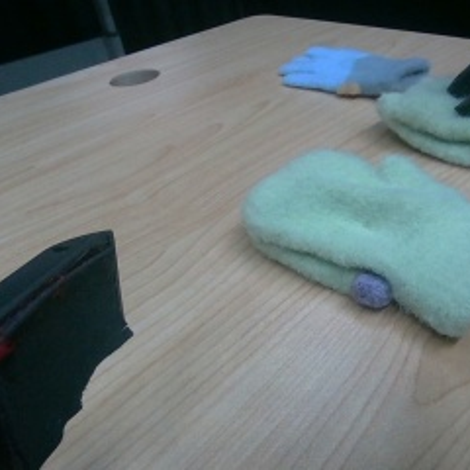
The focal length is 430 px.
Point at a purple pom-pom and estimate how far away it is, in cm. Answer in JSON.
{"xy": [371, 292], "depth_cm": 15.9}
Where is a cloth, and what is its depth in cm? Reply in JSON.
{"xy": [345, 218], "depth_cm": 18.0}
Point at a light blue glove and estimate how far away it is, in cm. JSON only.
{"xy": [347, 73], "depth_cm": 34.4}
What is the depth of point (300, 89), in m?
0.356
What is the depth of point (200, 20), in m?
1.614
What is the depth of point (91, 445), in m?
0.132
